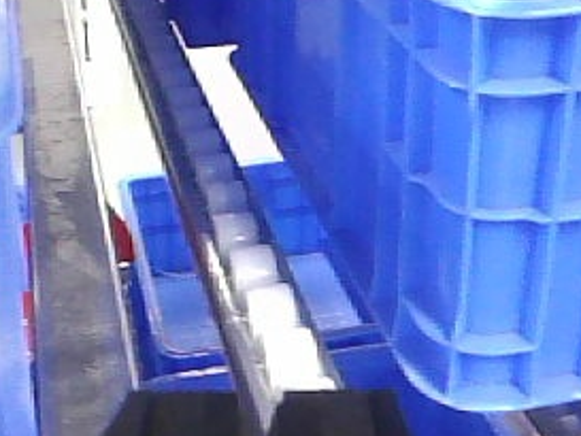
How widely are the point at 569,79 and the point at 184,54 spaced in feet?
1.41

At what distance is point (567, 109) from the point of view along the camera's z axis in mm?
338

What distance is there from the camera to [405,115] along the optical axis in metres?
0.39

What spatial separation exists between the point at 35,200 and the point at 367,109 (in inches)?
6.53

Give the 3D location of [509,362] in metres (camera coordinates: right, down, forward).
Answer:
(0.081, 0.053, 0.398)

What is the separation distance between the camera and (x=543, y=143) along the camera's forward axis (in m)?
0.35

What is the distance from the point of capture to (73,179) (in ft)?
1.69

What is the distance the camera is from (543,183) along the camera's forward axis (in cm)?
35.7

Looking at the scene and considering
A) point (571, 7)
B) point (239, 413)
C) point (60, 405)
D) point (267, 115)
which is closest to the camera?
point (239, 413)

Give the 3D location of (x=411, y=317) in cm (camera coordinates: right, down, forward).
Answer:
(4.8, 3.9, 41.9)

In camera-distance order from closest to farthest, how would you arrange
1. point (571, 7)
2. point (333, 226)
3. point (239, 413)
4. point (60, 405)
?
1. point (239, 413)
2. point (571, 7)
3. point (60, 405)
4. point (333, 226)

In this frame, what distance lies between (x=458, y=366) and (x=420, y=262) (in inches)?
1.64

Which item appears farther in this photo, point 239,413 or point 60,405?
point 60,405

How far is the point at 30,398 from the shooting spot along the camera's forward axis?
0.32 meters

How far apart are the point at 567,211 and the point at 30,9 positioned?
0.47 metres

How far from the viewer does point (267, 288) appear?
0.46 metres

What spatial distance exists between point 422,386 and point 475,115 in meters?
0.12

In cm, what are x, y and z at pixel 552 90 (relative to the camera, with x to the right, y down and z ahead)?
(8.2, -4.1, 33.4)

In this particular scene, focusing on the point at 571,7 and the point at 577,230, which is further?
the point at 577,230

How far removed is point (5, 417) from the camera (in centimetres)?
31.5

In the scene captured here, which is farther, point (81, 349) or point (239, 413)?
point (81, 349)

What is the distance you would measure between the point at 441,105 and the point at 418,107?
0.049ft

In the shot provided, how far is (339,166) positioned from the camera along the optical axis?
19.79 inches
